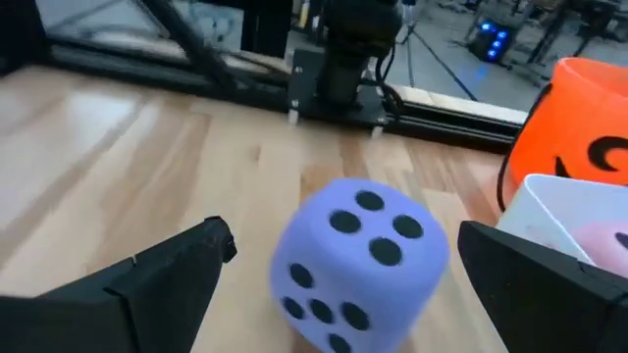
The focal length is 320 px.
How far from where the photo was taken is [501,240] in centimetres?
8.8

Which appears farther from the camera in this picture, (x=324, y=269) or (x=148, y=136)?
(x=148, y=136)

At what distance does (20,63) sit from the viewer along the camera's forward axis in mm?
350

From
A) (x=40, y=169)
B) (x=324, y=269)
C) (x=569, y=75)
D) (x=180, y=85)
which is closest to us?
(x=324, y=269)

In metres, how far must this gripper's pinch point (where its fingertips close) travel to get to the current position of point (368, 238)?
0.04

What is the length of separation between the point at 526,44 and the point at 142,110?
17.422 ft

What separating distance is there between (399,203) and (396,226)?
0.01 metres

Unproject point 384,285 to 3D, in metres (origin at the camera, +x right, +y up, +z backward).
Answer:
(0.030, -0.046, -0.137)

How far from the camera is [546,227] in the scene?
8.14 inches

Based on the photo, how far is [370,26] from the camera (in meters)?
0.33

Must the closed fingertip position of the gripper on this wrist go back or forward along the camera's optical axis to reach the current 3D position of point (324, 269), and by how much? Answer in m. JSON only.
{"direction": "forward", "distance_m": 0.037}

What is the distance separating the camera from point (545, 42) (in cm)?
407.9

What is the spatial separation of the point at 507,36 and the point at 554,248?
469.5 centimetres

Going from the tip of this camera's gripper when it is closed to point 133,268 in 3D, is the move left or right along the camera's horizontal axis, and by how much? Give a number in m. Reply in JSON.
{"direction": "left", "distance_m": 0.050}

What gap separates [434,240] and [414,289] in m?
0.03

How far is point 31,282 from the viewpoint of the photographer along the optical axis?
0.18 metres

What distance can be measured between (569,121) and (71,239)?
42.3 cm

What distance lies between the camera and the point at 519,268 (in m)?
0.08

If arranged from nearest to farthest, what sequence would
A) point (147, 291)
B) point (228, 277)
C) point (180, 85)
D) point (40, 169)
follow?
point (147, 291)
point (228, 277)
point (40, 169)
point (180, 85)

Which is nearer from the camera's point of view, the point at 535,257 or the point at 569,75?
the point at 535,257

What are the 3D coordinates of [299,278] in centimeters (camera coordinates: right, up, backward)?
(-0.7, -5.0, -15.8)

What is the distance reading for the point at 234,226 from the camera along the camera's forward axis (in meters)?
0.25

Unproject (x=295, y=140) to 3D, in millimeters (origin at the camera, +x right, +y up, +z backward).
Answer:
(-20, 41, -358)

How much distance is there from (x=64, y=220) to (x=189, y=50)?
22.0 centimetres

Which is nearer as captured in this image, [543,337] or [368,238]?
[543,337]

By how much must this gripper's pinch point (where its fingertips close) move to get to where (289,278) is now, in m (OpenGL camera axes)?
(-0.023, -0.033, -0.054)

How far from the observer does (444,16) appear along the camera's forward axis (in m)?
5.07
